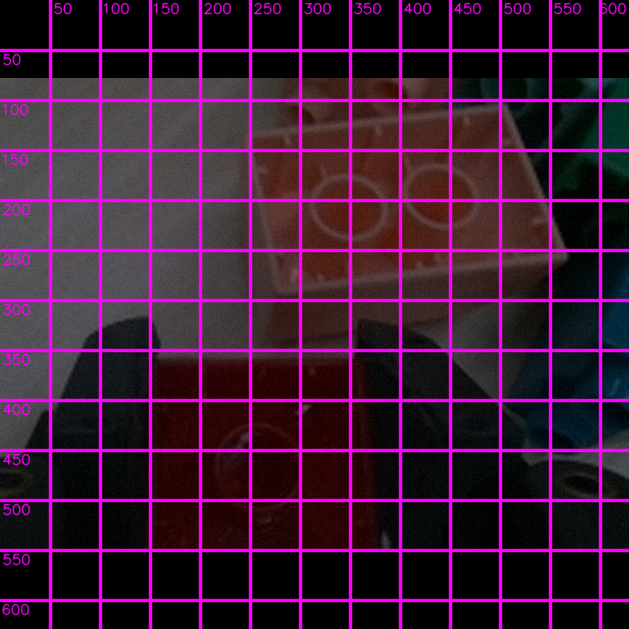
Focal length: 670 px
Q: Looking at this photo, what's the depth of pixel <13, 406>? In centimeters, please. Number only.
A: 11.4
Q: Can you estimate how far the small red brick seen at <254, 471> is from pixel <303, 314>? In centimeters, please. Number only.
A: 2.3
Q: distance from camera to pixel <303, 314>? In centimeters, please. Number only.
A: 9.7
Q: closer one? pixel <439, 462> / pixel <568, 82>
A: pixel <439, 462>
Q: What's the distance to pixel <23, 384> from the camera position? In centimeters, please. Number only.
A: 11.6
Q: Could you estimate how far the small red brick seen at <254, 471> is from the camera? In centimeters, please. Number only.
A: 9.1
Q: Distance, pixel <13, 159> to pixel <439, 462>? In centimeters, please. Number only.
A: 11.0
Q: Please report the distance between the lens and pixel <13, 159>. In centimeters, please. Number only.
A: 13.6
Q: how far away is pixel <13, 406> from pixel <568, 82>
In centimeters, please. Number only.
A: 11.6
